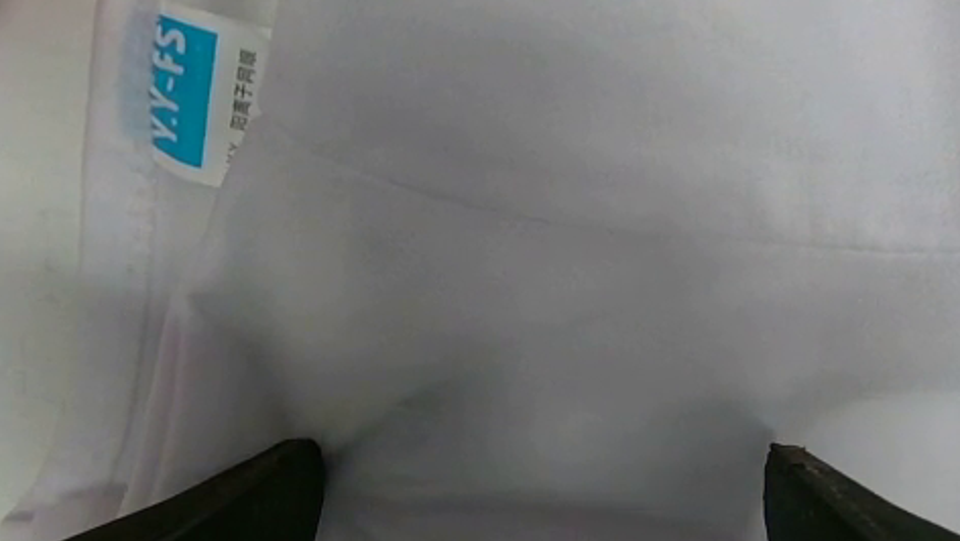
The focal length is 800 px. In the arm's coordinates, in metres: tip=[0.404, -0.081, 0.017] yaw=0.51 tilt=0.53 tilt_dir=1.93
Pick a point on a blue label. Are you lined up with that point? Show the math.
Blue label: at (182, 47)
Going straight down, the gripper lands at: (537, 456)
Error right in the picture: about -0.054 m
Error up in the picture: about 0.072 m
Picture right, in the arm's axes = (cos(yaw), sin(yaw)) = (cos(0.51), sin(0.51)) = (0.873, 0.488)
Picture up, in the arm's axes = (-sin(yaw), cos(yaw)) = (-0.488, 0.873)
Move = error right * picture right + error up * picture up = -0.054 * (0.873, 0.488) + 0.072 * (-0.488, 0.873) = (-0.082, 0.037) m
Goal = tip + move = (0.404, -0.081) + (-0.082, 0.037) = (0.322, -0.044) m
Length of the move = sqrt((-0.082)^2 + 0.037^2) = 0.090 m
Lined up (within 0.02 m)? 0.090 >= 0.02, so no
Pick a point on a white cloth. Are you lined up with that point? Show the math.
White cloth: at (633, 182)
Going straight down, the gripper lands at: (537, 456)
Error right in the picture: about 0.017 m
Error up in the picture: about 0.050 m
Picture right, in the arm's axes = (cos(yaw), sin(yaw)) = (cos(0.51), sin(0.51)) = (0.873, 0.488)
Picture up, in the arm's axes = (-sin(yaw), cos(yaw)) = (-0.488, 0.873)
Move = error right * picture right + error up * picture up = 0.017 * (0.873, 0.488) + 0.050 * (-0.488, 0.873) = (-0.010, 0.052) m
Goal = tip + move = (0.404, -0.081) + (-0.010, 0.052) = (0.394, -0.029) m
Length of the move = sqrt((-0.010)^2 + 0.052^2) = 0.053 m
Lined up (within 0.02 m)? 0.053 >= 0.02, so no
